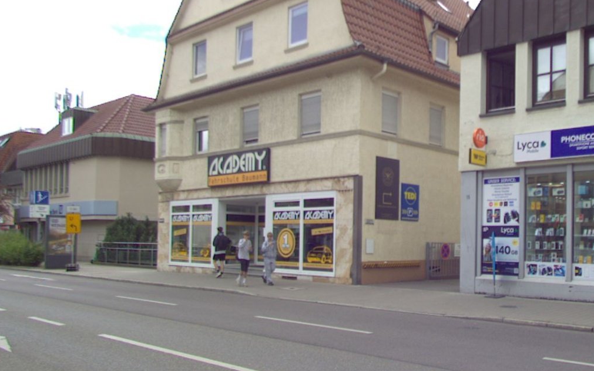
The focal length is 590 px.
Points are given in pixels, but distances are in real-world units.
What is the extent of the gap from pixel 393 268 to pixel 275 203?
501 centimetres

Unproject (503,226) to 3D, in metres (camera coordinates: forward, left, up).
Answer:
(14.34, -5.27, -1.01)

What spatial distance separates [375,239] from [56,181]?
33692 mm

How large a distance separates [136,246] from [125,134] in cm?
864

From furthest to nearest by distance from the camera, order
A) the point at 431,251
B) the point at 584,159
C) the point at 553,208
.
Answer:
1. the point at 431,251
2. the point at 553,208
3. the point at 584,159

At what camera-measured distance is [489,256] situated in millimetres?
14578

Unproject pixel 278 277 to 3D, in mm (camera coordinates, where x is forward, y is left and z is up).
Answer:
(20880, 614, -3155)

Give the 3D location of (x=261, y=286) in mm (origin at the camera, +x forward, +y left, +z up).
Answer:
(19102, 1082, -3145)

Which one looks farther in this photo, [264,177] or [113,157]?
[113,157]

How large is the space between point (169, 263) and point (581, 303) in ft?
61.2

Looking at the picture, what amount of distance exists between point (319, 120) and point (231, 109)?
4891mm

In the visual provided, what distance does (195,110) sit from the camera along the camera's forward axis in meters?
25.8

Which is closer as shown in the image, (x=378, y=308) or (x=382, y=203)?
(x=378, y=308)

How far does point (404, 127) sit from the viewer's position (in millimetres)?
19803

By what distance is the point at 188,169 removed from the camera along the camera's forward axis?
26009 mm

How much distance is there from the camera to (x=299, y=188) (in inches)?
800

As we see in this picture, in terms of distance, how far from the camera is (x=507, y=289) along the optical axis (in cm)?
1399

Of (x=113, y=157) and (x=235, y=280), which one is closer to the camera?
(x=235, y=280)

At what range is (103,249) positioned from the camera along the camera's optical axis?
3712cm

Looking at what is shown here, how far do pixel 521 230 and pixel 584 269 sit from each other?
186 centimetres

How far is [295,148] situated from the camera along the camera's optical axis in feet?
68.0

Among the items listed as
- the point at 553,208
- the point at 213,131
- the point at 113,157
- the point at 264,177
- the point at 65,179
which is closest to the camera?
the point at 553,208

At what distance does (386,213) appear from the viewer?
1906 centimetres
